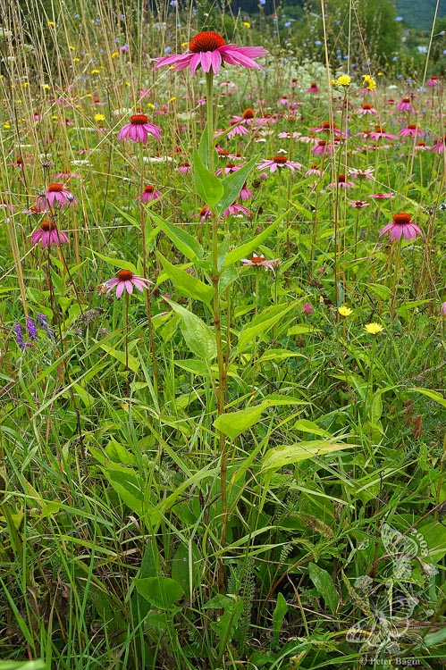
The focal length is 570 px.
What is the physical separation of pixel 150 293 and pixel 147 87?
1.98 m

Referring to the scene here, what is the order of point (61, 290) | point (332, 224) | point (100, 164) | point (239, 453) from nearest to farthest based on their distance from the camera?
point (239, 453), point (61, 290), point (332, 224), point (100, 164)

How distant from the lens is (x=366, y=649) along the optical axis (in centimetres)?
69

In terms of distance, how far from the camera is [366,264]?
1.63 metres

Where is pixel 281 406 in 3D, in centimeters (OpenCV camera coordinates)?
(11, 14, 113)

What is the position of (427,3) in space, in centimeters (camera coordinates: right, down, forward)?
(696, -1130, 1953)

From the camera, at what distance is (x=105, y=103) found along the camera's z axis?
294cm

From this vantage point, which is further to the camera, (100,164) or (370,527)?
(100,164)

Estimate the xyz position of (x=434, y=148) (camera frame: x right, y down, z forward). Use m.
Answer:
(0.77, -0.68, 2.10)

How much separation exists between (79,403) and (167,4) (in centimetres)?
200

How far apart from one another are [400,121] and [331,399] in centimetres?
277

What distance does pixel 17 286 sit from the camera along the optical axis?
1643 mm

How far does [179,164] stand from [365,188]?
0.75 metres

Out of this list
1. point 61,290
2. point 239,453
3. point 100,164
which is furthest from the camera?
point 100,164

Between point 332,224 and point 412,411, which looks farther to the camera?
point 332,224

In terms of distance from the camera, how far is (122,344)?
4.04 ft

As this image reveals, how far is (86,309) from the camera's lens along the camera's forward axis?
1.34 m

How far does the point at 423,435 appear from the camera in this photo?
1.02 meters

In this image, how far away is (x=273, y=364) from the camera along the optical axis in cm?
119

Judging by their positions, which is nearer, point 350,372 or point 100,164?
point 350,372

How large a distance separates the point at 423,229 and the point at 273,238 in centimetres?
55

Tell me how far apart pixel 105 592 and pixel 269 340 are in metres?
0.65

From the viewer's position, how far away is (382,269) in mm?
1692
